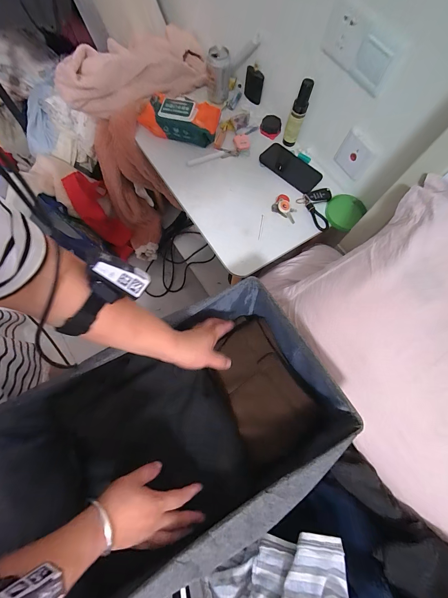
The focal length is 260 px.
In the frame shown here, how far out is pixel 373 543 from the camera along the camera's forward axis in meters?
0.399

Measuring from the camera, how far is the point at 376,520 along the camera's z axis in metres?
0.411

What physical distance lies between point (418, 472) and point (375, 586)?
169mm

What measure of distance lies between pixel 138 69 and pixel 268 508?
105.9 centimetres

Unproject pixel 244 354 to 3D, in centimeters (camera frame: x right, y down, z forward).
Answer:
(4.0, 11.1, 52.3)

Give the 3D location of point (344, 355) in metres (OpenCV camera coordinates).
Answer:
(0.208, 0.097, 0.450)

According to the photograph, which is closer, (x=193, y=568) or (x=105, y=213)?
(x=193, y=568)

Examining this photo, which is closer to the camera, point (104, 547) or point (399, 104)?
point (104, 547)

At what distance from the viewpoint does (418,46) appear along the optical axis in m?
0.477

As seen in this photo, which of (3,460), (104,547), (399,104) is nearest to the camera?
(104,547)

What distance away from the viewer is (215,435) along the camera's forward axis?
436mm

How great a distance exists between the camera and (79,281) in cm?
28.5

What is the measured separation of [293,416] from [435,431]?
8.31 inches

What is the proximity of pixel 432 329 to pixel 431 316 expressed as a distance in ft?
0.062

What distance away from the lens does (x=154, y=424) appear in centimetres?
46.4

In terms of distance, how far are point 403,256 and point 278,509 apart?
0.400 m

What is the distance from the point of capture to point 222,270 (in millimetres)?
1027

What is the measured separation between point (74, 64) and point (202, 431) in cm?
97.1

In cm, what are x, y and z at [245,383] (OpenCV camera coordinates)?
(4.1, 16.2, 50.1)

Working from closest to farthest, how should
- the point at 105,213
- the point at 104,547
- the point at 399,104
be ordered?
the point at 104,547, the point at 399,104, the point at 105,213

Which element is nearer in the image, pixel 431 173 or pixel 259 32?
pixel 431 173

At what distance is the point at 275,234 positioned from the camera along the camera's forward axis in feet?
2.099

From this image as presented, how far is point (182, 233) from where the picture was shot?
1.082 m
